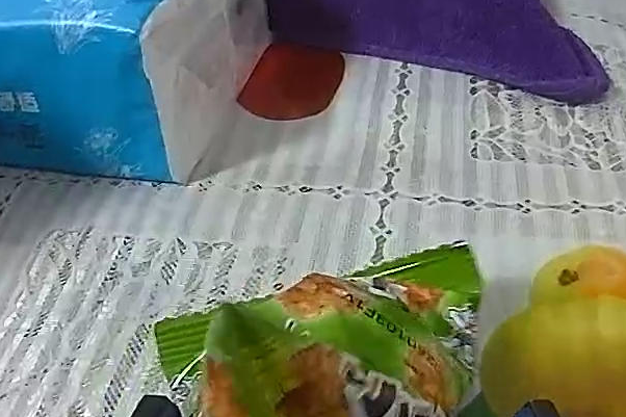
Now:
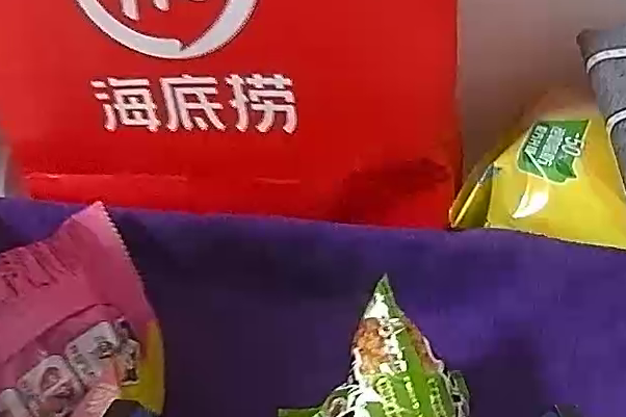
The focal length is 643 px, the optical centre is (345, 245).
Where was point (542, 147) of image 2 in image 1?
out of view
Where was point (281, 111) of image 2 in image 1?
out of view
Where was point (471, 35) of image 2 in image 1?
out of view
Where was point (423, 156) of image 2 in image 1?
out of view
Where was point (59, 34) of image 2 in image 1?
out of view
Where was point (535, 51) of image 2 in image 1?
out of view
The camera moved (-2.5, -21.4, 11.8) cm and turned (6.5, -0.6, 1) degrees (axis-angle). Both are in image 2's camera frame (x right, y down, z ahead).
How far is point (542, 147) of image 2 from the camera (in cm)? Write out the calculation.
In image 1: out of view, so can't triangulate
Depth by eye: about 28.5 cm
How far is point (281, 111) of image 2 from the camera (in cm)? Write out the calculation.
In image 1: out of view, so can't triangulate
Depth by eye: about 25.9 cm
